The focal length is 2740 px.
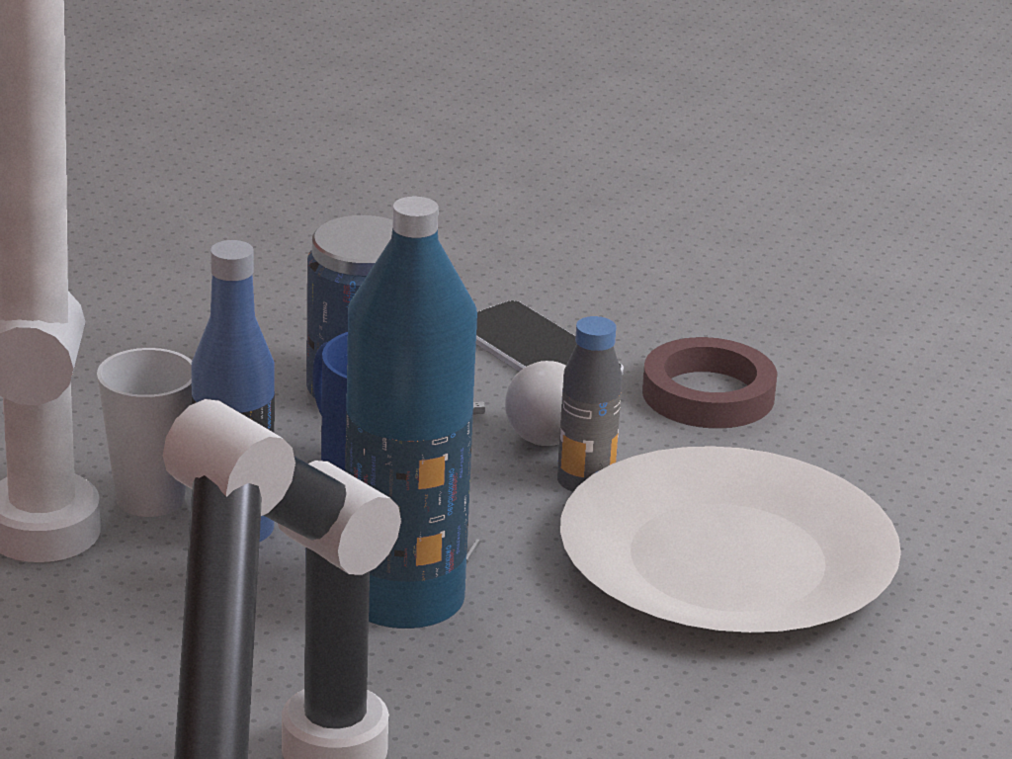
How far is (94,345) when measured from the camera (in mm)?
2279

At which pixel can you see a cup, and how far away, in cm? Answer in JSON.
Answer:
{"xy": [143, 425], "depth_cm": 200.6}

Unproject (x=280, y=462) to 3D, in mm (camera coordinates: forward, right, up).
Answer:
(1619, -133, -49)

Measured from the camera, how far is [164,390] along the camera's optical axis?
2.064 meters

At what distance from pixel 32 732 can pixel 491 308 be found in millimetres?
676

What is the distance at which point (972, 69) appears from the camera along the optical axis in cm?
287.2

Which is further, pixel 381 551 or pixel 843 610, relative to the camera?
pixel 843 610

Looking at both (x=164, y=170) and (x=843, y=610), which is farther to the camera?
(x=164, y=170)

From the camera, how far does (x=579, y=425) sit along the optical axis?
6.829 feet

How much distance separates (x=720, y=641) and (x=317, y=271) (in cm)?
45.3

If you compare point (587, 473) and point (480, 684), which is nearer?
point (480, 684)

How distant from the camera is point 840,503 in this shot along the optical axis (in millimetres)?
2083

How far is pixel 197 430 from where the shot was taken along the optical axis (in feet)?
5.296

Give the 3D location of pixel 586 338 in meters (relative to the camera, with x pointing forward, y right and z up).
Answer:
(2.053, 0.060, 0.031)

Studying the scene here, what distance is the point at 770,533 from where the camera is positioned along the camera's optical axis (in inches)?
81.32

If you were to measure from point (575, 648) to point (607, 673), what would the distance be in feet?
0.116

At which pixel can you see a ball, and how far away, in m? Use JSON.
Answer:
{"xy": [537, 402], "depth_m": 2.129}

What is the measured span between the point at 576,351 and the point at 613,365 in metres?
0.029

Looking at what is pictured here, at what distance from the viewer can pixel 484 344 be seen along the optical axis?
7.535 feet
